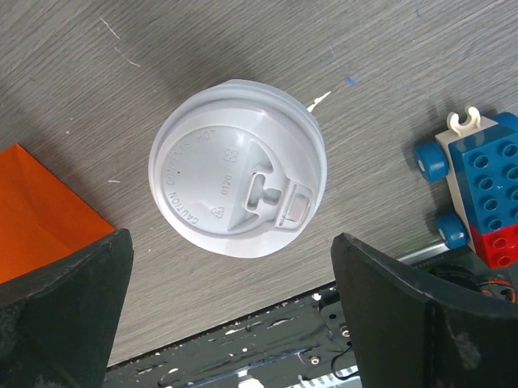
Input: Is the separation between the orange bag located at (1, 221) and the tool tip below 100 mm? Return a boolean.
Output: false
